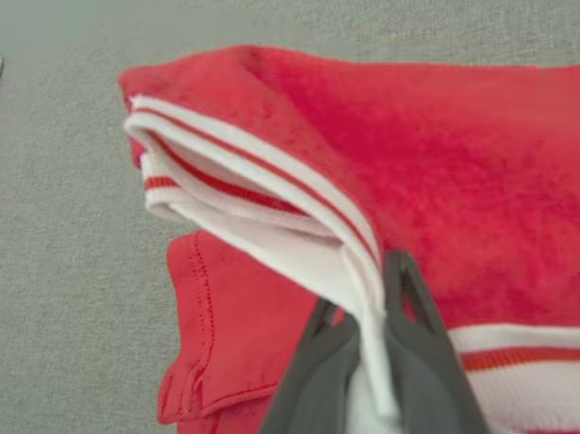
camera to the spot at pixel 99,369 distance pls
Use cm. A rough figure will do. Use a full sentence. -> From the lens, the spot at pixel 99,369 is about 25 centimeters away.
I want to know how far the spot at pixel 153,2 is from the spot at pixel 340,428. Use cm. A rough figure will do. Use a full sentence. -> The 3D distance between the spot at pixel 153,2 and the spot at pixel 340,428 comes to 40 centimeters.
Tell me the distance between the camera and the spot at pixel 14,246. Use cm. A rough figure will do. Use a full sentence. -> The scene depth at the spot at pixel 14,246 is 33 centimeters.
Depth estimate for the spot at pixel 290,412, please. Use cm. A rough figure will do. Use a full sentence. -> From where the picture was taken, the spot at pixel 290,412 is about 7 centimeters away.
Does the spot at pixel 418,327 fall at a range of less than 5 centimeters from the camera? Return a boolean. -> False
